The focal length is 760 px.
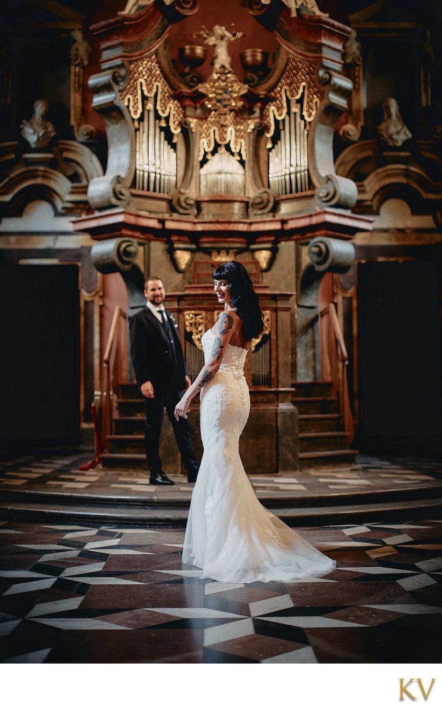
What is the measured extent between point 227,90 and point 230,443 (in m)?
5.55

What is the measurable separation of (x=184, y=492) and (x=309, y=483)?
40.0 inches

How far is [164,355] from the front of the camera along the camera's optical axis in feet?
18.9

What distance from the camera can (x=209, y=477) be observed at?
3.81m

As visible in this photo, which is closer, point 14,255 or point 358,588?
point 358,588

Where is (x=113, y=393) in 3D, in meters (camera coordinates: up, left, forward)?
(-0.35, 1.08, 7.57)

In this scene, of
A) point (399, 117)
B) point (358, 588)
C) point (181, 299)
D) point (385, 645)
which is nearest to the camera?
point (385, 645)

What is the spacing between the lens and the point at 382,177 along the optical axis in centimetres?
927

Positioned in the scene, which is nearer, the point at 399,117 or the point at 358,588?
the point at 358,588

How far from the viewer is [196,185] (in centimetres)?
840

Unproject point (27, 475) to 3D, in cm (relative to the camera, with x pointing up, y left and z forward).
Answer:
(-102, 168, 658)

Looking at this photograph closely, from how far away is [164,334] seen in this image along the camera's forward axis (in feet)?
19.0

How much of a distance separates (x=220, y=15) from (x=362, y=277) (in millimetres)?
3501

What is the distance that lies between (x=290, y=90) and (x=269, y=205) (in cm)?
124

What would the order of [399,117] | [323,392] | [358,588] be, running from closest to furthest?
1. [358,588]
2. [323,392]
3. [399,117]

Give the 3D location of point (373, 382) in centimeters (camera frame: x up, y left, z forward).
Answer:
(-30, -187, 928)

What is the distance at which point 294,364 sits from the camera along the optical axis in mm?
8133

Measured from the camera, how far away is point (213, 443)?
384cm

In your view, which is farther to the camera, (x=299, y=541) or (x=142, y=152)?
(x=142, y=152)

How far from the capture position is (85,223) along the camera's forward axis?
7730mm

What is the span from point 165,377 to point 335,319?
7.48 feet

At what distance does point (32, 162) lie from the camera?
30.6 feet

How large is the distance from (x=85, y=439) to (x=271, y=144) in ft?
13.4
